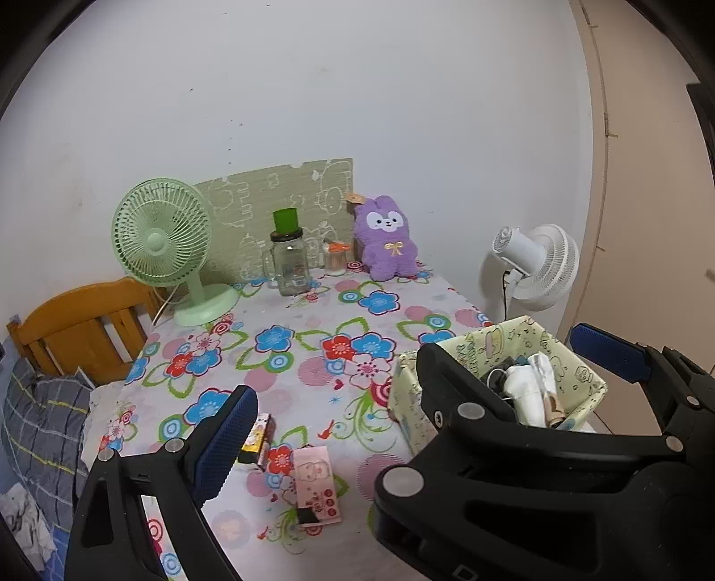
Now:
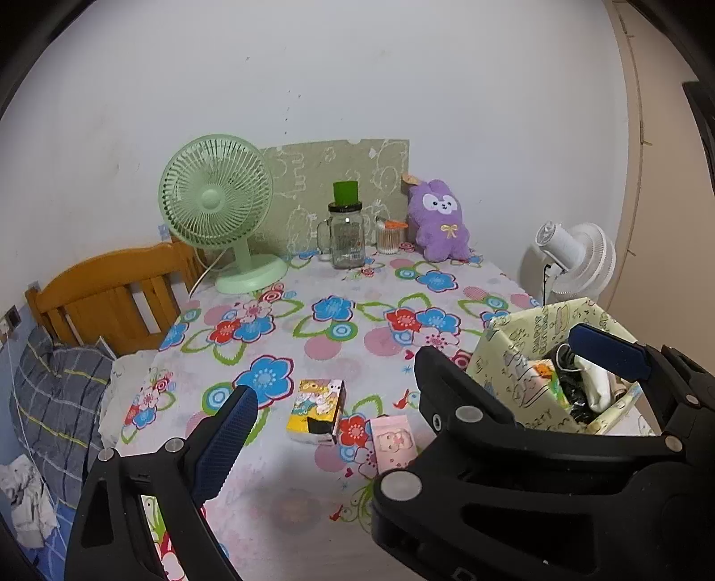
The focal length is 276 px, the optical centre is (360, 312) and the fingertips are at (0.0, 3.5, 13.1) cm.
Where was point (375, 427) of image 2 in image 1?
[297, 458]
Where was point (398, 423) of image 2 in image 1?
[319, 453]
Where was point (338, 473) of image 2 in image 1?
[265, 497]
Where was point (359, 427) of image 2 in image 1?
[285, 456]
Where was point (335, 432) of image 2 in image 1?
[261, 462]
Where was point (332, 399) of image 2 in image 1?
[259, 432]
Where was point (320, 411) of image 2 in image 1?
[248, 442]
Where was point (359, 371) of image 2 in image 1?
[290, 402]
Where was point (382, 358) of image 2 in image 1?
[313, 389]
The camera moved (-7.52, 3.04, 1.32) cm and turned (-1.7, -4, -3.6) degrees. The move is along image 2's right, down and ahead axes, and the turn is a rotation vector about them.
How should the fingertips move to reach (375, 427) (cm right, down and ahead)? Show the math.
In image 1: (297, 458)
Lens distortion: too large to triangulate
Depth by eye: about 26.1 cm
Right of the camera: about 1.5 cm
Down from the camera: about 11.7 cm
From the fingertips = (right, down, depth) - fingertips = (1.5, 11.7, 26.1) - (0.0, 3.5, 13.1) = (1.5, 8.2, 13.0) cm
Would closing now pinch that exact spot? no
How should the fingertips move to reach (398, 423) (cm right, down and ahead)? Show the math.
In image 1: (319, 453)
Lens distortion: too large to triangulate
Depth by eye: about 26.6 cm
Right of the camera: about 3.9 cm
Down from the camera: about 11.4 cm
From the fingertips = (right, down, depth) - fingertips = (3.9, 11.4, 26.6) - (0.0, 3.5, 13.1) = (3.9, 7.9, 13.5) cm
Would closing now pinch that exact spot? no
